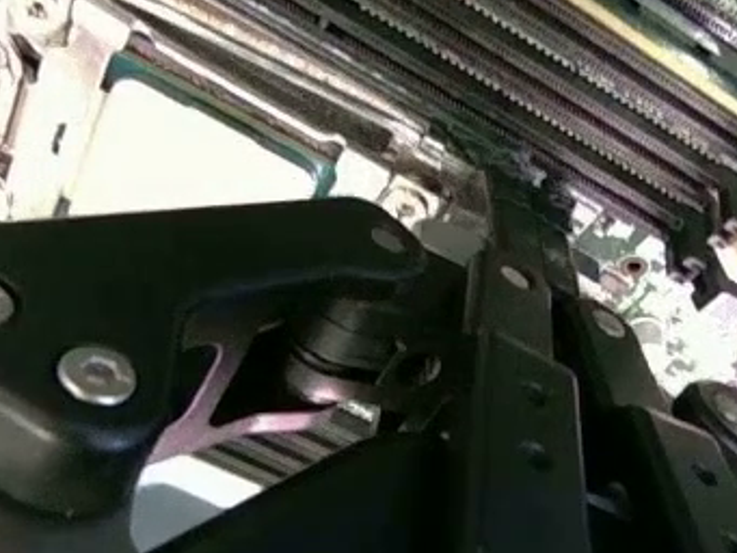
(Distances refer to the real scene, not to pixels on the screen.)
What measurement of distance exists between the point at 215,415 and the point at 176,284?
0.068ft

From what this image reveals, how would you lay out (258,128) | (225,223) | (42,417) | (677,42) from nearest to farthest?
1. (42,417)
2. (225,223)
3. (677,42)
4. (258,128)

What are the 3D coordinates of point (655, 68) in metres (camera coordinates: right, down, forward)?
(0.044, -0.032, 0.129)

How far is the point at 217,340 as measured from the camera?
96mm

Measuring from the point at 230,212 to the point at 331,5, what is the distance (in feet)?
0.15

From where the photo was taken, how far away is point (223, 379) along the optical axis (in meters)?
0.10

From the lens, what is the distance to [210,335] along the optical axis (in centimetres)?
9.4

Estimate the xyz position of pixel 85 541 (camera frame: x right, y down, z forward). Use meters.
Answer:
(-0.023, 0.022, 0.072)

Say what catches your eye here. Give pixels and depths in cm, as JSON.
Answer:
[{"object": "cpu", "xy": [171, 152], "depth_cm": 15.5}]

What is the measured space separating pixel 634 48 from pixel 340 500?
8.6 cm

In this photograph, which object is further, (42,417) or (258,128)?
(258,128)

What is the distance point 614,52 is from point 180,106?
0.237ft

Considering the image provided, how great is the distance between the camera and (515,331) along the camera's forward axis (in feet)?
0.35

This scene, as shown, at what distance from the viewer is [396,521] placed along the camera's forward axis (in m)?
0.08

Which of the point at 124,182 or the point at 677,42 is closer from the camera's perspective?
the point at 677,42

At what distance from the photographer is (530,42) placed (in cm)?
13.5

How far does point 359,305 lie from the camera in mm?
107

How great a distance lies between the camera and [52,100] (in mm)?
153
